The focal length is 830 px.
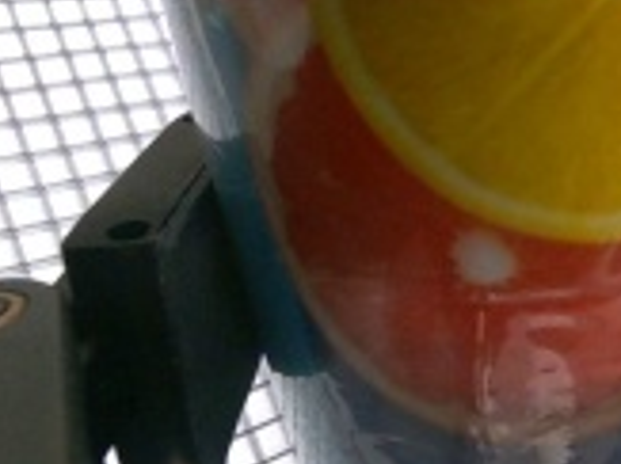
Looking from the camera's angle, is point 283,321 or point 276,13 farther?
point 283,321

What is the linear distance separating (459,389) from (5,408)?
0.119 ft

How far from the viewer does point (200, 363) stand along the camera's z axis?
8.6 cm

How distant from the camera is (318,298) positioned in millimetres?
76

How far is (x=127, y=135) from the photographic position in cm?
33.7

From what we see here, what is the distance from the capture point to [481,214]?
0.06m

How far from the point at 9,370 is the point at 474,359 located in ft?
0.13

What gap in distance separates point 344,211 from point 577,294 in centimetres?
2.0

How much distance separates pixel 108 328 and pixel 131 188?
1.5cm

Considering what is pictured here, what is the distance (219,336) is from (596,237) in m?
0.04

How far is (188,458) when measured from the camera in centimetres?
8.7

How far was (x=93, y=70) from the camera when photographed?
336 mm

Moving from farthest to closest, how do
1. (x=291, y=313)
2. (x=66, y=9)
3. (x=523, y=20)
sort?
(x=66, y=9)
(x=291, y=313)
(x=523, y=20)

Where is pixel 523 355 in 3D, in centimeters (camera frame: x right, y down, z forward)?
(1.8, 1.1, 6.9)

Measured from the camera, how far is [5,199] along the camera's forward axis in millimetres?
301

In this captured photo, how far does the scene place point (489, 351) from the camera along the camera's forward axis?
7.0 cm

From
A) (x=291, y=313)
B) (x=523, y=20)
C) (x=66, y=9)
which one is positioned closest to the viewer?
(x=523, y=20)

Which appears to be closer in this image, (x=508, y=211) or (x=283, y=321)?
(x=508, y=211)

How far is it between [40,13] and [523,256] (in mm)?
310

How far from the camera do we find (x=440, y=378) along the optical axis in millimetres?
73

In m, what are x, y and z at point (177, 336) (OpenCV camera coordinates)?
(-0.012, 0.010, 0.082)

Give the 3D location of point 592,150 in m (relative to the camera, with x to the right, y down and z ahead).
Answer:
(0.020, -0.006, 0.058)

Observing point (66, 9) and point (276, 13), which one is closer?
point (276, 13)
